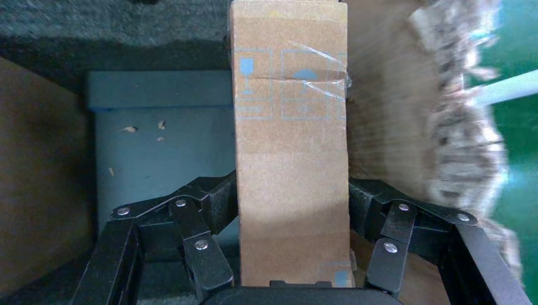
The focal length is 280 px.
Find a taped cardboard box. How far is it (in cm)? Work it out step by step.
Location: (288, 33)
Endpoints: (236, 144), (345, 142)
Size in the image = √((345 - 236)² + (144 - 142)²) = 109 px
Physical size ≈ 5.0 cm
Distance from the camera = focal length · physical size / size in the image = 280 · 5.0 / 109 = 12.8 cm
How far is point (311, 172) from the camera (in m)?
0.12
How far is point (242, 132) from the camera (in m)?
0.12
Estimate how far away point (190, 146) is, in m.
0.34
